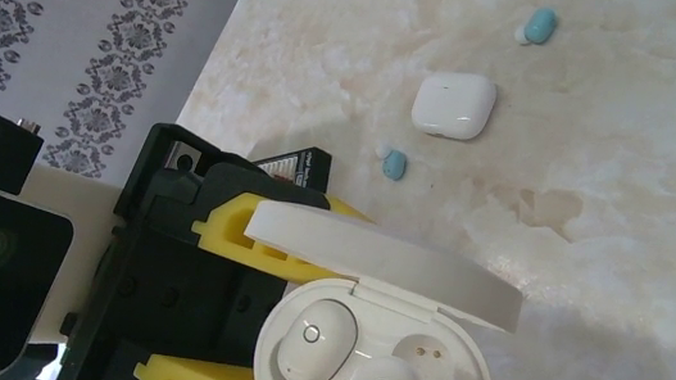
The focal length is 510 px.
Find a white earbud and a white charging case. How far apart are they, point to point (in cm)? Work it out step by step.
White earbud: at (318, 343), depth ≈ 11.5 cm
White charging case: at (452, 108), depth ≈ 33.6 cm
Difference across the image ≈ 12.0 cm
Depth difference = 33.6 − 11.5 = 22.1 cm
Straight-line distance = √(difference across the image² + depth difference²) = √(12.0² + 22.1²) = 25.1 cm
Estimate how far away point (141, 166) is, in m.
0.162
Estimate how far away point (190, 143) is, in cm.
16.9
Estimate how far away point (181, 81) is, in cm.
68.4
